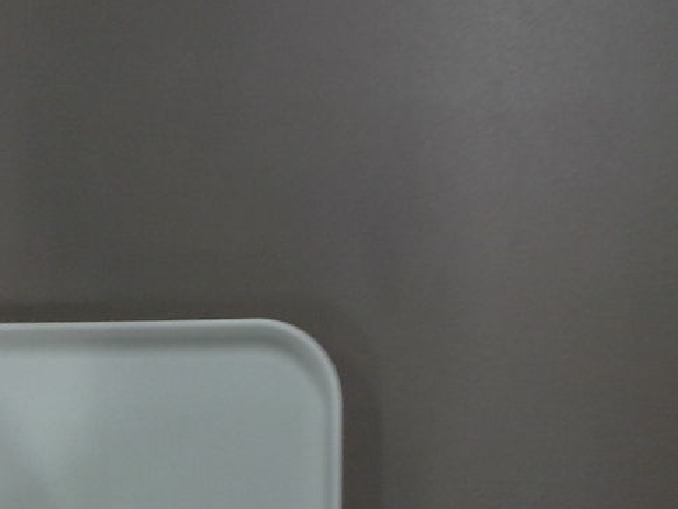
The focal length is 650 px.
**Question:** how far away is the point at (330, 3) from the point at (551, 133)
Answer in mm.
**Answer:** 117 mm

**Question:** Could you work out the distance between the point at (41, 210) and the point at (562, 134)? Answer in mm.
**Answer:** 233 mm

**Question:** Report the depth value at the point at (182, 442). Answer in mm.
**Answer:** 269 mm

**Question:** The point at (330, 3) — depth? Answer in mm.
**Answer:** 296 mm

**Question:** How far is the point at (632, 456) to the point at (182, 442)? Answer in mm.
**Answer:** 183 mm

